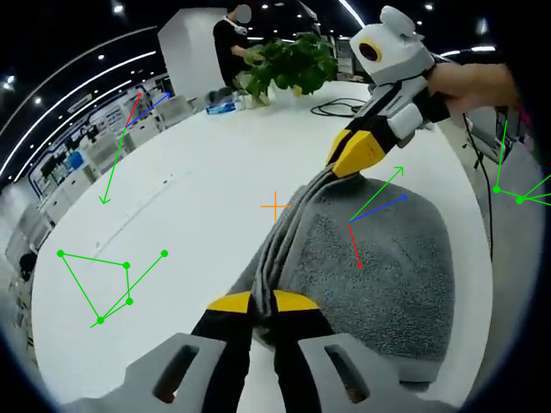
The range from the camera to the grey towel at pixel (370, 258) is 123 mm.
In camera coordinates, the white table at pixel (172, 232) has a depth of 230 mm.
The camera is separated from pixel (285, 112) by 557 mm.
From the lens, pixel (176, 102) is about 2074 mm away.
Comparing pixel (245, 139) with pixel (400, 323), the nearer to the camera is pixel (400, 323).
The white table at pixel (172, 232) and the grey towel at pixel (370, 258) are 240 mm apart.
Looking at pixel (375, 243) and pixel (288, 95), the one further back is pixel (288, 95).
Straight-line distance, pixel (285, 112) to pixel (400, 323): 628 mm.
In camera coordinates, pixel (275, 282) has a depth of 124 mm.
